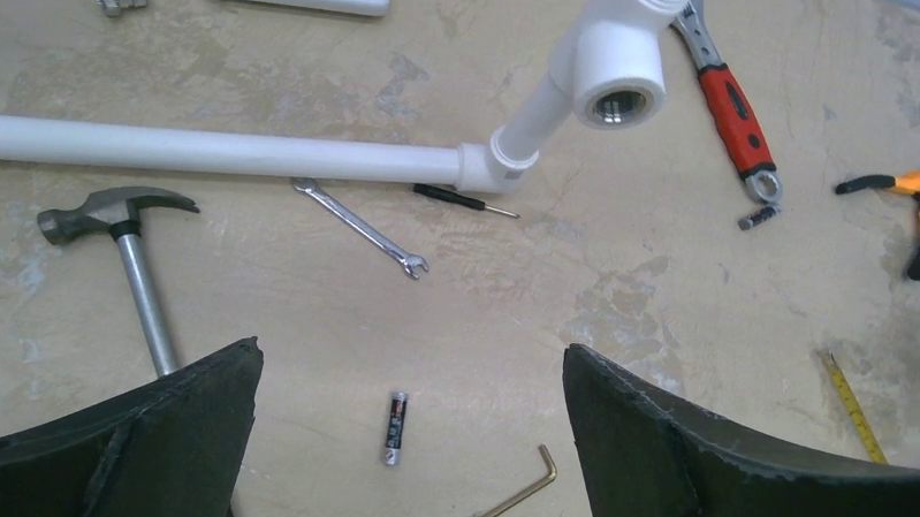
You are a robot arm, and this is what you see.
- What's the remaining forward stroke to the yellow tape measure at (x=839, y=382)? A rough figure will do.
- Approx. 4 in.
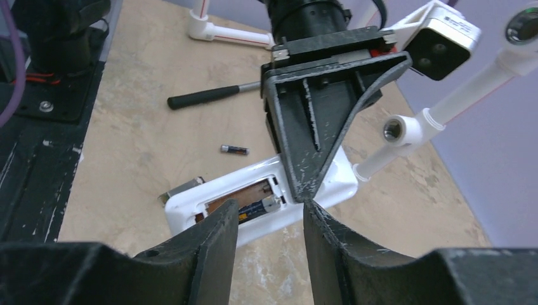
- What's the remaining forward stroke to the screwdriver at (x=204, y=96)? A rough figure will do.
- Approx. 11 in.
